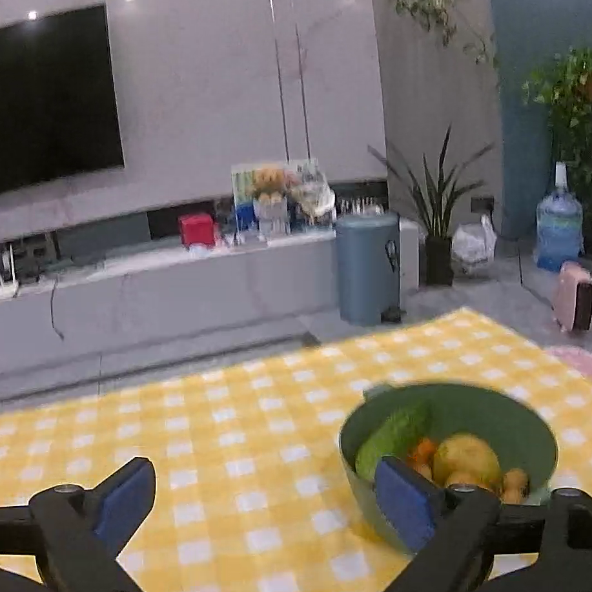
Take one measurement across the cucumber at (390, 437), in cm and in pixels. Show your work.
True size ~ 3.3 cm
Opposite edges: (379, 426), (407, 454)
Size in the image = sqrt((407 - 379)**2 + (454 - 426)**2) = 40 px
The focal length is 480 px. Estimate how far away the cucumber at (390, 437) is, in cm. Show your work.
Depth = focal length * true size / size in the image = 480 * 3.3 / 40 = 39.6 cm
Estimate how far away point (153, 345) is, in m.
1.873
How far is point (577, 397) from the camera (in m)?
0.541
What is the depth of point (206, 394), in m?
0.663
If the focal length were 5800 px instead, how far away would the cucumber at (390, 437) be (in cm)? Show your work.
Depth = focal length * true size / size in the image = 5800 * 3.3 / 40 = 478.5 cm
